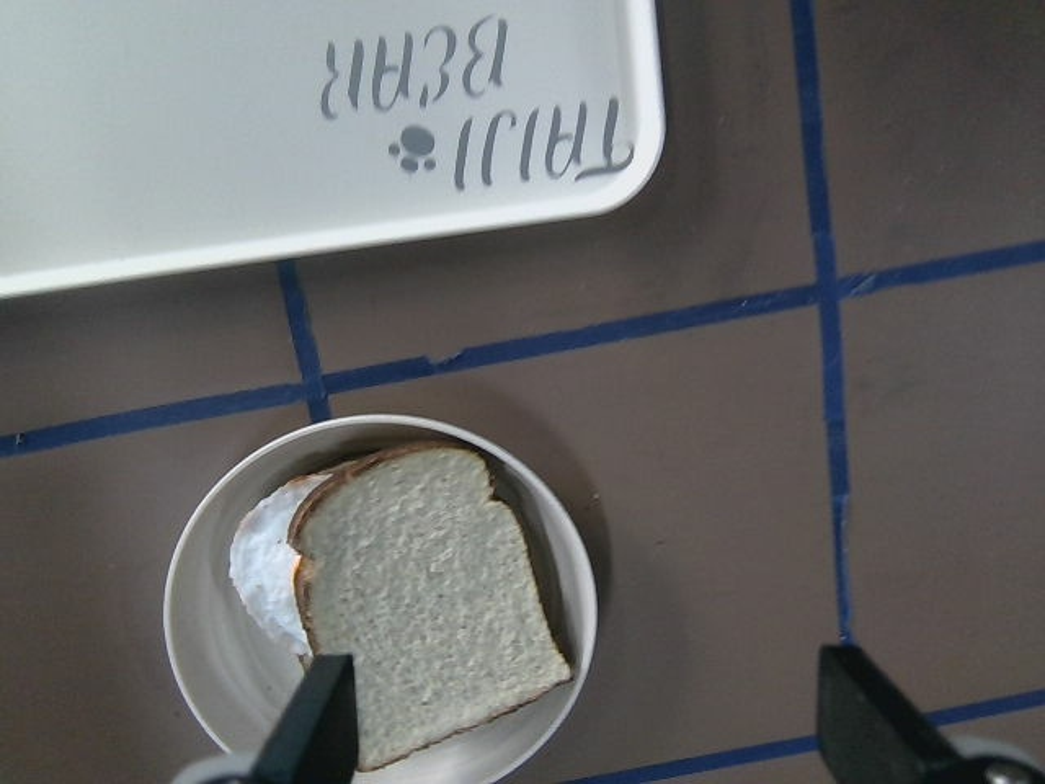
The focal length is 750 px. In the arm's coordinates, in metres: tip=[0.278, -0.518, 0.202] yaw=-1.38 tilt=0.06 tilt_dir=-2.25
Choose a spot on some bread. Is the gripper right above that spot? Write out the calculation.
Bread: pixel (415, 583)
Where the gripper would land: (535, 454)
Error right in the picture ≈ -0.055 m
Error up in the picture ≈ -0.049 m
Picture right, in the arm's axes = (cos(yaw), sin(yaw)) = (cos(-1.38), sin(-1.38)) = (0.190, -0.982)
Picture up, in the arm's axes = (-sin(yaw), cos(yaw)) = (0.982, 0.190)
Move = error right × picture right + error up × picture up = -0.055 × (0.190, -0.982) + (-0.049) × (0.982, 0.190) = (-0.059, 0.045) m
Target = tip + move = (0.278, -0.518) + (-0.059, 0.045) = (0.219, -0.473) m
Distance to move = √((-0.059)² + 0.045²) = 0.074 m
Lined up (within 0.02 m)? 0.074 ≥ 0.02, so no
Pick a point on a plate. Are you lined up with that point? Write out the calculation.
Plate: pixel (237, 678)
Where the gripper would land: (535, 454)
Error right in the picture ≈ -0.147 m
Error up in the picture ≈ -0.107 m
Picture right, in the arm's axes = (cos(yaw), sin(yaw)) = (cos(-1.38), sin(-1.38)) = (0.190, -0.982)
Picture up, in the arm's axes = (-sin(yaw), cos(yaw)) = (0.982, 0.190)
Move = error right × picture right + error up × picture up = -0.147 × (0.190, -0.982) + (-0.107) × (0.982, 0.190) = (-0.133, 0.124) m
Target = tip + move = (0.278, -0.518) + (-0.133, 0.124) = (0.145, -0.394) m
Distance to move = √((-0.133)² + 0.124²) = 0.182 m
Lined up (within 0.02 m)? 0.182 ≥ 0.02, so no
